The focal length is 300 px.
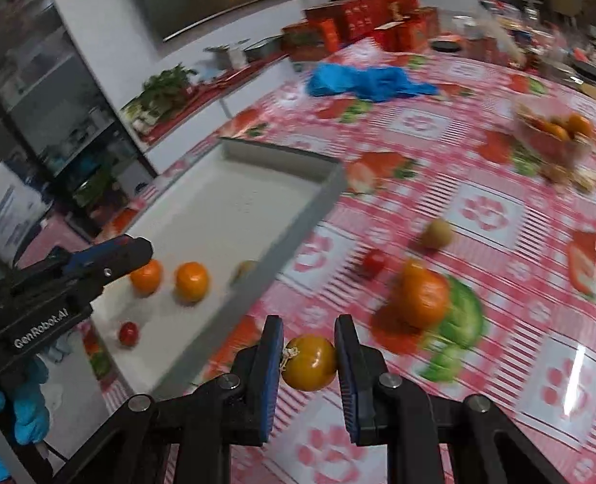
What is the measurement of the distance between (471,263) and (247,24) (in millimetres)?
2268

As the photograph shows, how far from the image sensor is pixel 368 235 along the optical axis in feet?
0.877

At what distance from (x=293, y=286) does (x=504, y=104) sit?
42.1 cm

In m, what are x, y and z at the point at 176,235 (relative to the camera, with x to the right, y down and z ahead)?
(-0.150, -0.008, 0.345)

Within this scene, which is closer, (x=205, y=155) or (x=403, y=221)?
(x=403, y=221)

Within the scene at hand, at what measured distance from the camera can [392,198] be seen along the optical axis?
0.938 ft

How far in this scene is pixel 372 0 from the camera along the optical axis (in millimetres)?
1644

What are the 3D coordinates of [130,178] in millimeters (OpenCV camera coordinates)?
(-918, -354, 1414)

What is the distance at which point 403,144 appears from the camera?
1.106ft

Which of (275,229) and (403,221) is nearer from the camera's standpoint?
(403,221)

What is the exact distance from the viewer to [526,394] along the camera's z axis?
5.42 inches

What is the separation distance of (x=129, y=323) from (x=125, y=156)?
1.450m

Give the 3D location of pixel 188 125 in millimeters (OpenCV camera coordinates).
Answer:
(-628, -669, 1522)

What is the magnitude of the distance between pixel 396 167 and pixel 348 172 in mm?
55

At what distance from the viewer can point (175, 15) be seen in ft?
4.215

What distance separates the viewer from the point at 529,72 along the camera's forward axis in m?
0.459

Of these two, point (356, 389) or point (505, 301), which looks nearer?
point (356, 389)

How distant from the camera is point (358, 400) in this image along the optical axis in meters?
0.068

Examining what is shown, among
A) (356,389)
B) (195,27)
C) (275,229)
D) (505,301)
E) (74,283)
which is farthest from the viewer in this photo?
(195,27)

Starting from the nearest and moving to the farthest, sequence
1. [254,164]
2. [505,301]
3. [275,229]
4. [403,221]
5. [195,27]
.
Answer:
[505,301] → [403,221] → [275,229] → [254,164] → [195,27]

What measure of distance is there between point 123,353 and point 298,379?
25.3 centimetres

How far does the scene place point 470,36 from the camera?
58.1 centimetres

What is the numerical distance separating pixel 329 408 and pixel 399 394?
13.9 centimetres
